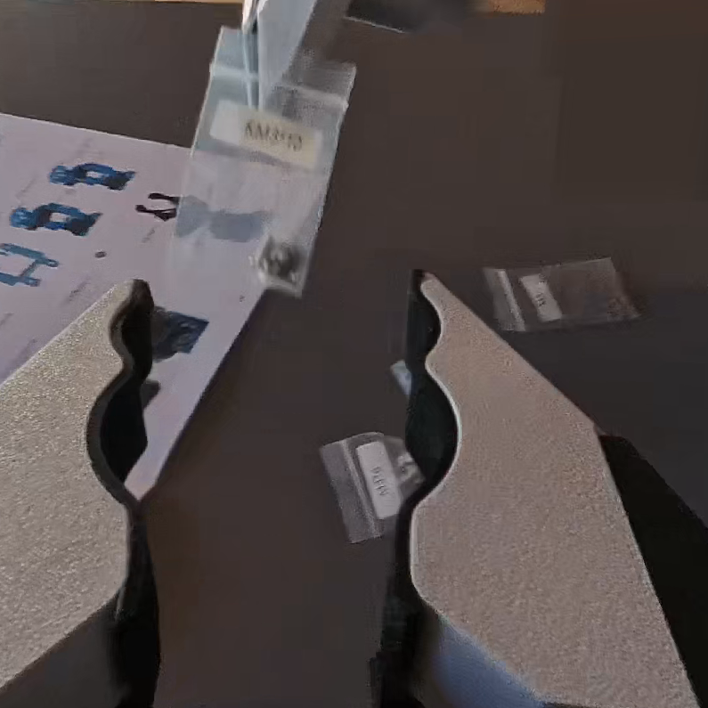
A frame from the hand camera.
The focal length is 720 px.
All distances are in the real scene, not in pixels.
The point at column 427, row 680 lies at a distance from the point at column 440, row 313 of about 62 millimetres.
The point at column 264, row 85 and the point at column 337, row 514 are 166 millimetres apart.
The point at column 387, row 401 and the point at column 107, row 312 differ in depth, and the closer of them is the point at column 107, row 312.
The point at column 337, row 514 sits 281 millimetres from the camera.
